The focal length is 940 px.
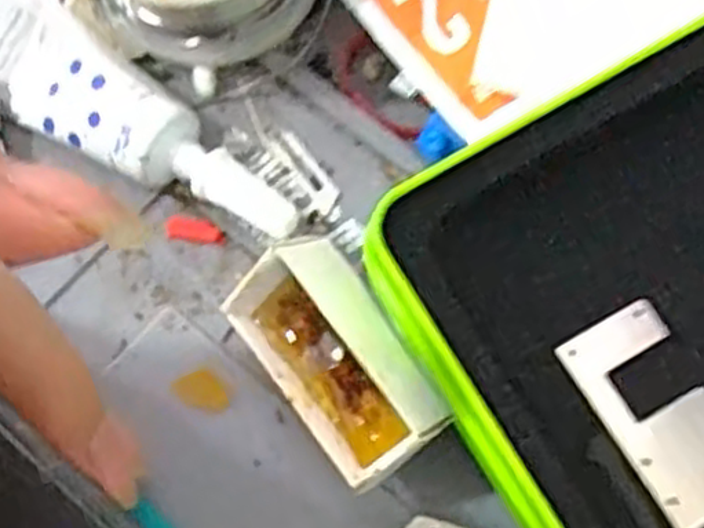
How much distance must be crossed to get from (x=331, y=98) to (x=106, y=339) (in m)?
0.075

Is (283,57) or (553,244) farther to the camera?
(283,57)

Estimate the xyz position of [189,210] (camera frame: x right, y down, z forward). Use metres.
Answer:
(-0.036, -0.012, 0.213)

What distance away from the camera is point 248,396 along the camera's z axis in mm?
200

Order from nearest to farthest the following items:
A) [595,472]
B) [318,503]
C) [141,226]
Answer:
[595,472], [318,503], [141,226]

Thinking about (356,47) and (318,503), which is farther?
(356,47)

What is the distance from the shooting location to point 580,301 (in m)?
0.175

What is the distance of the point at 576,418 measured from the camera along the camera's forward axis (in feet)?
0.556

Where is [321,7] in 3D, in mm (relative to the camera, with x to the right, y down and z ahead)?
(-7, -61, 224)

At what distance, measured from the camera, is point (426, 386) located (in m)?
0.183

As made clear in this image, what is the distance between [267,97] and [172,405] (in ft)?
0.243

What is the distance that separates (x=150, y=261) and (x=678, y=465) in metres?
0.118

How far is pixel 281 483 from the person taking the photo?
0.637ft

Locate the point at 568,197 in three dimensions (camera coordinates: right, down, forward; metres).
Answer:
(0.042, -0.013, 0.180)

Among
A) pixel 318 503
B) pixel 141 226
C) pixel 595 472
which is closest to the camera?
pixel 595 472

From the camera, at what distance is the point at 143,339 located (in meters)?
0.204

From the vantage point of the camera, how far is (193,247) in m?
0.213

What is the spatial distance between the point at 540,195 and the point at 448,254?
0.022 metres

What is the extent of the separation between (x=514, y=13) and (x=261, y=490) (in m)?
0.115

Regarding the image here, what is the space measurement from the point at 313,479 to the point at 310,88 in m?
0.089

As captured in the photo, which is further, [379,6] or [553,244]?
[379,6]

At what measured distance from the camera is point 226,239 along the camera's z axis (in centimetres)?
21.3

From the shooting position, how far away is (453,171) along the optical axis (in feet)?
0.589
